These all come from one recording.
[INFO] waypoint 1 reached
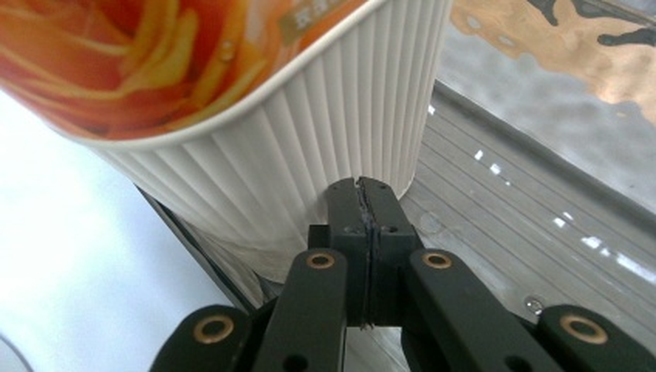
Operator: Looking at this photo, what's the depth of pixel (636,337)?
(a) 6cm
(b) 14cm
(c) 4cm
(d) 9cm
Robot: b
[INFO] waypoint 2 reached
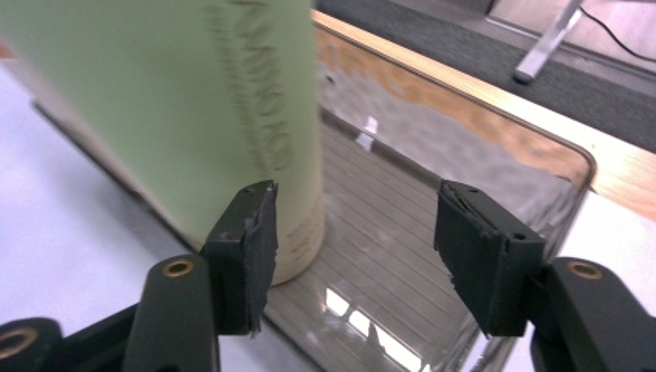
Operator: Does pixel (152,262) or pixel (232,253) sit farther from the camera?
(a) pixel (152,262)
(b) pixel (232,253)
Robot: a
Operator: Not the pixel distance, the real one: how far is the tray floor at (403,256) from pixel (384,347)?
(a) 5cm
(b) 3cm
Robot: a
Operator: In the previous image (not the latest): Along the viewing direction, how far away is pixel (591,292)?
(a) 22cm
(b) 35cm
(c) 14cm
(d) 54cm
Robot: c
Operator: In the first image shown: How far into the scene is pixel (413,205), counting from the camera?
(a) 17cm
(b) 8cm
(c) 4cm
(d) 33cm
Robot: a
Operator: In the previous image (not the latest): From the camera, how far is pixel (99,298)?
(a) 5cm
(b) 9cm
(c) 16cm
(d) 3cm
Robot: c
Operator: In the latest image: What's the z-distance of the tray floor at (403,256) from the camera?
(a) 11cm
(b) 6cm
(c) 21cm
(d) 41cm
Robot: c
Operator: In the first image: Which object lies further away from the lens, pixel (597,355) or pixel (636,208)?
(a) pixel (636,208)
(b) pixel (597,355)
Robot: a
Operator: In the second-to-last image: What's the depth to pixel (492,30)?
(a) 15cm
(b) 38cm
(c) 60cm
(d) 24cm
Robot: a
